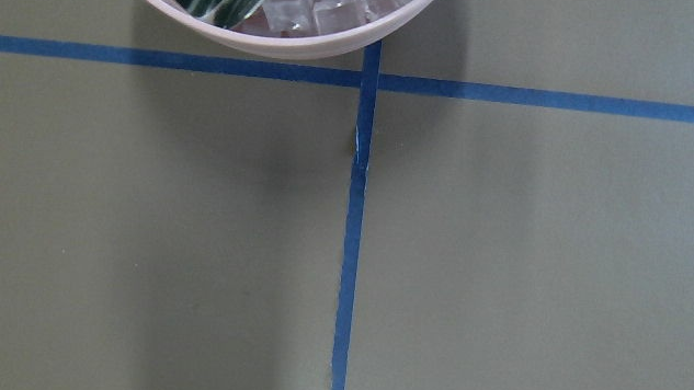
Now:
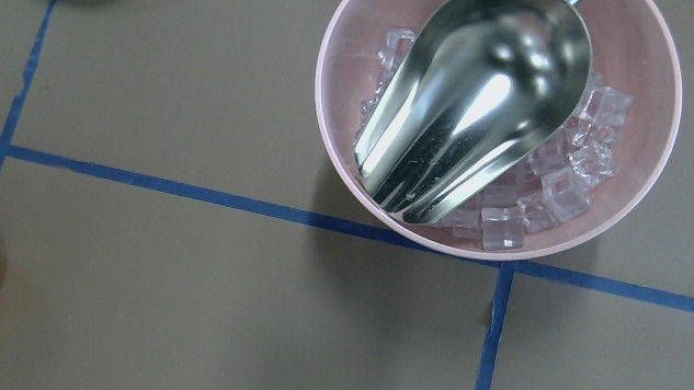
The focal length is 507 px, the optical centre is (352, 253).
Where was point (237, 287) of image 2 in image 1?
[62, 150]
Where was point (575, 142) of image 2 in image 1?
out of view
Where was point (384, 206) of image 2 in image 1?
[193, 10]
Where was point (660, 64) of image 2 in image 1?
out of view
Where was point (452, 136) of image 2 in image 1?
out of view
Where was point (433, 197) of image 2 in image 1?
out of view
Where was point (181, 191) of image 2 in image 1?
out of view
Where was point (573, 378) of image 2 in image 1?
[450, 199]
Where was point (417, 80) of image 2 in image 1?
out of view
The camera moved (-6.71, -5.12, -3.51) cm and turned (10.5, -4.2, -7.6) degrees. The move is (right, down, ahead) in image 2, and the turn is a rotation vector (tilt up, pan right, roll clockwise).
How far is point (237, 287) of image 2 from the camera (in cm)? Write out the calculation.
In image 1: (62, 150)
Lens distortion: small
Corrected for the turn = (62, 150) rotated by (-10.5, 4.2, 7.6) degrees = (125, 214)
Disparity in x = 125 - 237 = -112 px
Pixels from centre = 125 - 352 = -227 px
Depth = (focal length * move right - pixels from centre * move ahead) / disparity = (507 * (-6.71) - (-227) * (-3.51)) / (-112) = (-3401.97 - 796.77) / (-112) = -4198.74 / (-112) = 37.5 cm
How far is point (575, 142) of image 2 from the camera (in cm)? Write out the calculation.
In image 1: out of view, so can't triangulate
Depth: about 31.9 cm
